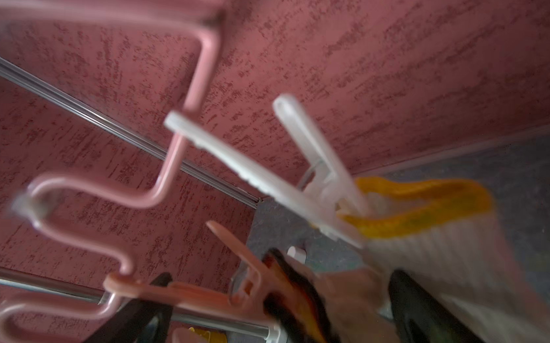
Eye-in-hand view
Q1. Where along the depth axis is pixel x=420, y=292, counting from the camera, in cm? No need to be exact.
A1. 8cm

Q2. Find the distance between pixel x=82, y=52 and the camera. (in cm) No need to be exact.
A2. 51cm

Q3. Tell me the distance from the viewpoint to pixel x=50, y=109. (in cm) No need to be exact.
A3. 69cm

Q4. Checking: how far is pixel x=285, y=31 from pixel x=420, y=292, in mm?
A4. 359mm

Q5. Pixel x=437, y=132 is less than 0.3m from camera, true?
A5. No

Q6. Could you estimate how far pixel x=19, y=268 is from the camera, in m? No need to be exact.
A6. 0.60m

